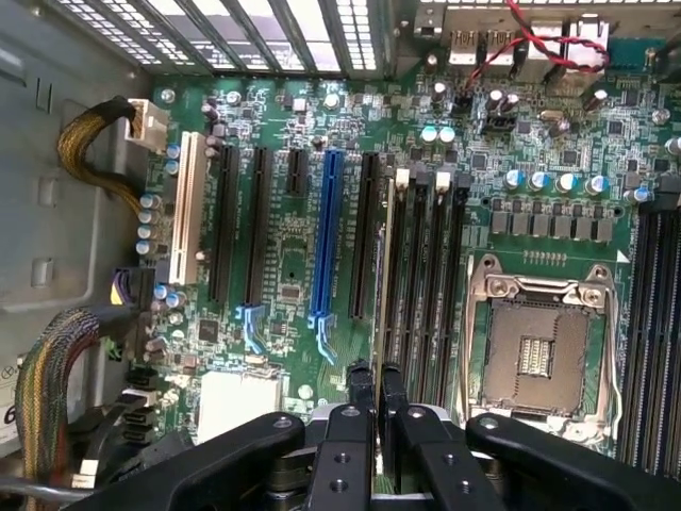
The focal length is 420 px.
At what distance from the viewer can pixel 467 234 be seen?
0.225 m

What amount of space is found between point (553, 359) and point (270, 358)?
0.505 feet

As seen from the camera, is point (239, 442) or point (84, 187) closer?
point (239, 442)

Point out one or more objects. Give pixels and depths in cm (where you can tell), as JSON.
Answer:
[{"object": "processor socket", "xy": [537, 345], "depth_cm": 21.8}, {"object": "ram", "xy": [380, 267]}]

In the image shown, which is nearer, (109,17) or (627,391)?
(109,17)

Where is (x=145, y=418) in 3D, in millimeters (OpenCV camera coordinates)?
(-115, 94, 246)

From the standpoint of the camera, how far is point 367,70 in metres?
0.222

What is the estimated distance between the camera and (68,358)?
6.89 inches

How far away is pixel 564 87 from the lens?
210 millimetres

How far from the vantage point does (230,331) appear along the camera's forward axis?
0.808 ft

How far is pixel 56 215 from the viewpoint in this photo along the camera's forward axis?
0.201 metres

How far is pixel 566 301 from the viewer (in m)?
0.216

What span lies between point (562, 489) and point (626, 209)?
18.0 centimetres

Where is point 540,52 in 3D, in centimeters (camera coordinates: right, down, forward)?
(9.4, -9.7, 19.4)

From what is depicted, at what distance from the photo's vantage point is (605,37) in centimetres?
18.8

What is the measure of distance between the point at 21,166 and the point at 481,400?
0.247 meters

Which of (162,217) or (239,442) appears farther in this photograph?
(162,217)

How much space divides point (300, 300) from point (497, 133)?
5.56 inches
